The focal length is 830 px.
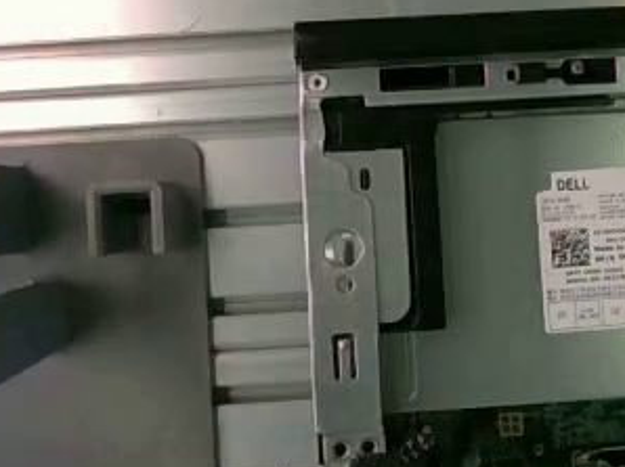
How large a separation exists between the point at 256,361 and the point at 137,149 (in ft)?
0.36

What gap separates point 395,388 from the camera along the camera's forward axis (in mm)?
219

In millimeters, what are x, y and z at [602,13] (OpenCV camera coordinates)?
(73, -55, 203)

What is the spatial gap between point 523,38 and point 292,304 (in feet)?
0.67

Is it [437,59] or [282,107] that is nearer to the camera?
[437,59]

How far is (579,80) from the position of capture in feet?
0.68

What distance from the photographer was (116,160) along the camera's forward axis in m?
0.37

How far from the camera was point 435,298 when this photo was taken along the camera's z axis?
0.683 feet

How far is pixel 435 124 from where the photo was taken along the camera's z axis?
20.8 centimetres

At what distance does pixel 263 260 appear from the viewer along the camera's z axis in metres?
0.38

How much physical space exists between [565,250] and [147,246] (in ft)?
0.66

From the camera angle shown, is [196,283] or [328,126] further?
[196,283]

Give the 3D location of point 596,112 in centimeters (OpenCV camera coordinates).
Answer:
(7.5, -3.2, 21.4)

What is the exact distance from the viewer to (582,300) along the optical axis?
21.8 cm

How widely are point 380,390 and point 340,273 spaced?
0.101 ft

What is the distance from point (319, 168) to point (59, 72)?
0.21 m

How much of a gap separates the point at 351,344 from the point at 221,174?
0.18 meters

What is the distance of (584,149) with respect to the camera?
0.21m

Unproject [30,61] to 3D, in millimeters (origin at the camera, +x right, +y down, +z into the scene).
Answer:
(-128, -78, 376)

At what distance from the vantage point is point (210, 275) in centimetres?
37.8

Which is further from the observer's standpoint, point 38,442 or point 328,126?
point 38,442
